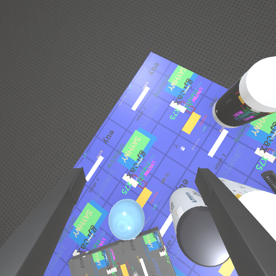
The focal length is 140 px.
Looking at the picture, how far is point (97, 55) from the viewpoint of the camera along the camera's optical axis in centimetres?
118.8

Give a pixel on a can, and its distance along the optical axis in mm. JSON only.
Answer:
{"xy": [196, 229], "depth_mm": 166}

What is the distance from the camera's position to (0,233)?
3.583 ft

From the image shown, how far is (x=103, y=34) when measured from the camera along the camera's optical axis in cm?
121.0

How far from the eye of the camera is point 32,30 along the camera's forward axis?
133.1 cm

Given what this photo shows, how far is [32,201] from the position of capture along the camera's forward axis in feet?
3.579

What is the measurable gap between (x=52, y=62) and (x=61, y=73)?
0.506ft

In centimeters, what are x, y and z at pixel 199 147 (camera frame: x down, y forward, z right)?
(2.0, 29.4, 12.7)

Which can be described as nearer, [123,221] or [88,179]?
[123,221]

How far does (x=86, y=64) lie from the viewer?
1.193 m

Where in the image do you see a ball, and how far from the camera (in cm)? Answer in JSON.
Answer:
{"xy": [126, 219], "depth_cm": 23.4}

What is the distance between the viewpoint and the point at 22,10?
1386 mm

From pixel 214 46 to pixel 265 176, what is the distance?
3.760 ft

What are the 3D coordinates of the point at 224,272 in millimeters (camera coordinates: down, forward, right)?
(245, 257, 157)

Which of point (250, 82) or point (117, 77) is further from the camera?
point (117, 77)

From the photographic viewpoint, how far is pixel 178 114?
0.310 m

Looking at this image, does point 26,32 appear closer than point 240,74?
No

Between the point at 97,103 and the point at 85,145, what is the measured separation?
1.114ft

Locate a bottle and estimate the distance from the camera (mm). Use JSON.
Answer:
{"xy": [249, 96], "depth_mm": 184}

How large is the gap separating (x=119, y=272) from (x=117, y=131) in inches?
10.91
